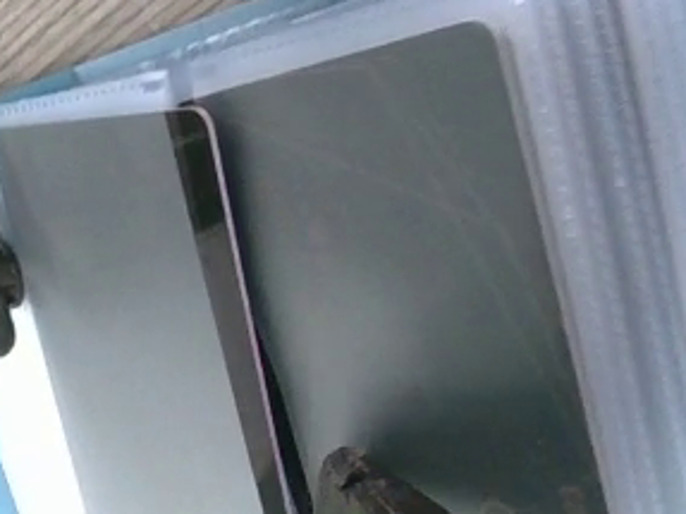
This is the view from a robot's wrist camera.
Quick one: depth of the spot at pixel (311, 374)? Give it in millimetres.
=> About 151 millimetres from the camera.
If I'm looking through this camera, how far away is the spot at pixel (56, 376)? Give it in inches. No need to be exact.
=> Somewhere near 7 inches.
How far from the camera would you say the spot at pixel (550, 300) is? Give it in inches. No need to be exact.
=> Depth: 5 inches.
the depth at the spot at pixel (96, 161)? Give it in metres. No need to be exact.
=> That's 0.16 metres.
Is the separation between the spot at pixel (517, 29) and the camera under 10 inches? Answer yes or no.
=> Yes
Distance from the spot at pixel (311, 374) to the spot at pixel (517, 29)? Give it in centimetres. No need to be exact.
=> It's about 6 centimetres.
